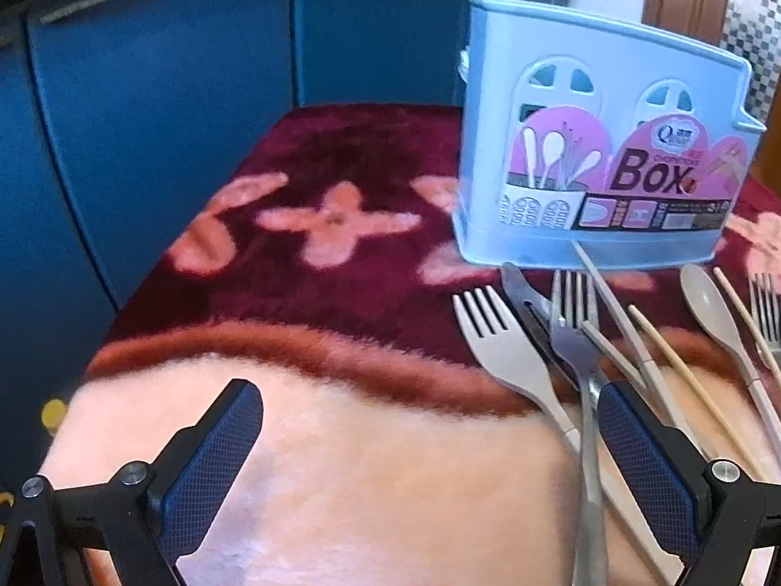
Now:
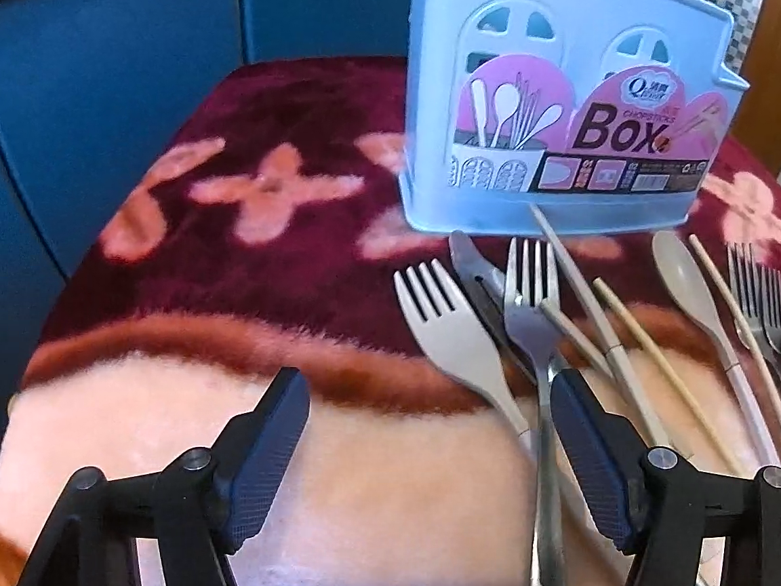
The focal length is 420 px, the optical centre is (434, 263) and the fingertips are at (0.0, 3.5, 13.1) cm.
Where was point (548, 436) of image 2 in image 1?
[590, 437]
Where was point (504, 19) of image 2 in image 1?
[551, 75]
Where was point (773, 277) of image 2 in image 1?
out of view
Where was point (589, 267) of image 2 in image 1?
[624, 295]
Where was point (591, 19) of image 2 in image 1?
[625, 74]
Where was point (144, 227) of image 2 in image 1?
[213, 247]
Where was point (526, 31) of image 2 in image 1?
[570, 85]
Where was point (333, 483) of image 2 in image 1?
[397, 472]
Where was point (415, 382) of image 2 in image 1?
[472, 388]
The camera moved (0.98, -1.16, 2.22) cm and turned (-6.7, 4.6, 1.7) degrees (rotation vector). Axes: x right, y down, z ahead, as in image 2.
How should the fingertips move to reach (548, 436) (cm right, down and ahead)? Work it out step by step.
Match in image 1: (590, 437)
Lens distortion: noticeable, but triangulation still works here
Corrected for the turn = (590, 437) rotated by (6.7, -4.6, -1.7) degrees = (551, 374)
Disparity in y = 374 - 436 = -62 px
Pixels from centre = 374 - 263 = 111 px
Depth = (focal length * move down - pixels from centre * move ahead) / disparity = (420 * (-1.16) - 111 * 2.22) / (-62) = (-487.2 - 246.42) / (-62) = -733.62 / (-62) = 11.8 cm
Right of the camera ~ 3.5 cm
Down from the camera ~ 5.3 cm
From the fingertips = (right, down, depth) - fingertips = (3.5, 5.3, 11.8) - (0.0, 3.5, 13.1) = (3.5, 1.8, -1.3) cm
Between the fingers? maybe
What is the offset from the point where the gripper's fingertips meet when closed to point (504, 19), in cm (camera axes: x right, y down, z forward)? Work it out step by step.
Match in image 1: (551, 75)
Lens distortion: too large to triangulate
Depth ~ 14.1 cm
Right of the camera ~ 2.7 cm
Down from the camera ~ -9.5 cm
From the fingertips = (right, down, depth) - fingertips = (2.7, -9.5, 14.1) - (0.0, 3.5, 13.1) = (2.7, -13.0, 1.0) cm
Between the fingers? no
